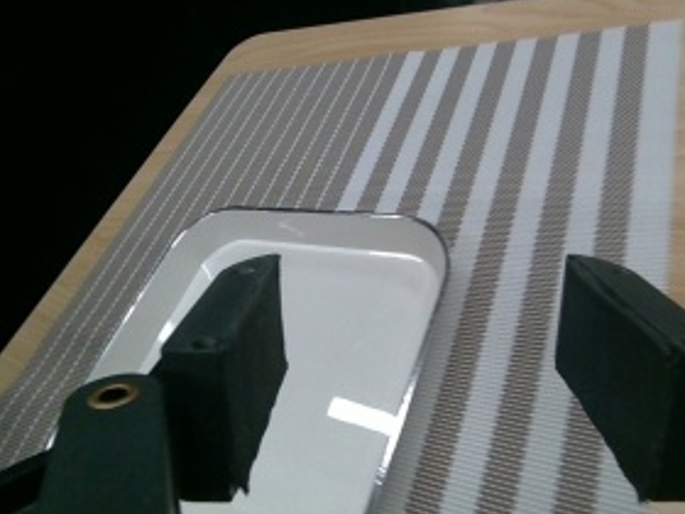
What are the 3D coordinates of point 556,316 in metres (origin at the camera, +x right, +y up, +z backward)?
(0.079, -0.022, -0.190)

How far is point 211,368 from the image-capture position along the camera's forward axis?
0.071 metres

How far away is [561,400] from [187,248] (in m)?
0.202

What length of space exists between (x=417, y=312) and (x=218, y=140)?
0.205m

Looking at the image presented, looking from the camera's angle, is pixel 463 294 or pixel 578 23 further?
pixel 578 23

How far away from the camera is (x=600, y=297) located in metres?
0.082

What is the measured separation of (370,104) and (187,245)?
0.133m

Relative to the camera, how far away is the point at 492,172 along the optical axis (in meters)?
0.244

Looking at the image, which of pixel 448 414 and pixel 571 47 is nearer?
pixel 448 414

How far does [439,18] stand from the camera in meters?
0.341

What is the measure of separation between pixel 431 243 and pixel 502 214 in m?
0.034

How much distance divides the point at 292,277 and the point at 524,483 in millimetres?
138

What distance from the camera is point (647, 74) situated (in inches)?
9.50

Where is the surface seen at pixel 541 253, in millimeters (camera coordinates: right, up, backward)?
(80, 1, -208)

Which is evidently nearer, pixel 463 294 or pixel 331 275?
pixel 463 294

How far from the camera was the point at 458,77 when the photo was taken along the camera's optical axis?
297 mm

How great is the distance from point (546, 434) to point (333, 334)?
94mm

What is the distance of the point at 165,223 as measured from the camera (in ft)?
1.065

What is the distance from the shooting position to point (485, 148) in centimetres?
25.5

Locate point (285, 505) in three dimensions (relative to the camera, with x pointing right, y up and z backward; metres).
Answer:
(-0.020, -0.089, -0.190)

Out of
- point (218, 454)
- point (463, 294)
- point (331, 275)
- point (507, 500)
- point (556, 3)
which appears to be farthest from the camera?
point (556, 3)

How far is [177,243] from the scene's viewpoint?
0.290m

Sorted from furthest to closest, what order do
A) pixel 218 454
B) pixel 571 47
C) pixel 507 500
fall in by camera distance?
1. pixel 571 47
2. pixel 507 500
3. pixel 218 454
